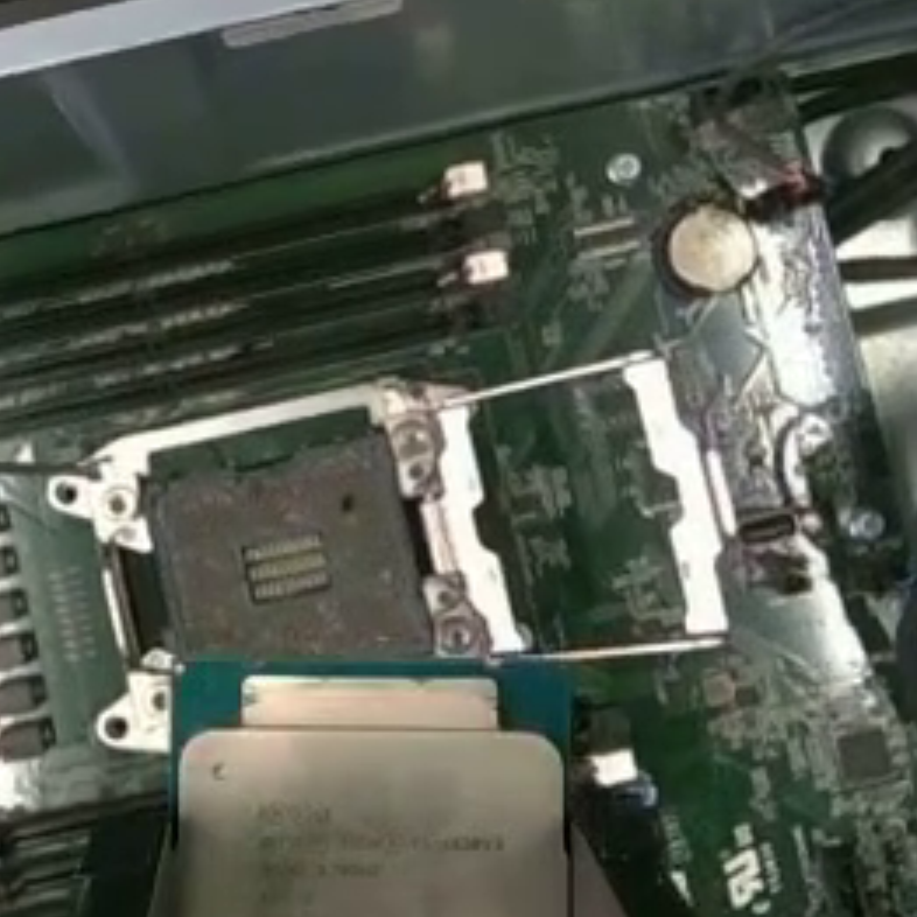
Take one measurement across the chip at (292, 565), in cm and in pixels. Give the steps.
Actual size: about 5.8 cm
Edge pixels: (166, 591), (410, 542)
Size in pixels = sqrt((410 - 166)^2 + (591 - 542)^2) = 249 px
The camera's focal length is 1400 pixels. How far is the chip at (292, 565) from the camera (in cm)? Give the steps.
Depth = focal length * actual size / size in pixels = 1400 * 5.8 / 249 = 32.6 cm
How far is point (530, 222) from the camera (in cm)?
33.2
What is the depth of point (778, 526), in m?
0.32
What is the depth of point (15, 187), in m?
0.31
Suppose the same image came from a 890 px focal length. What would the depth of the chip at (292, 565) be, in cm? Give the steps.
Depth = focal length * actual size / size in pixels = 890 * 5.8 / 249 = 20.7 cm
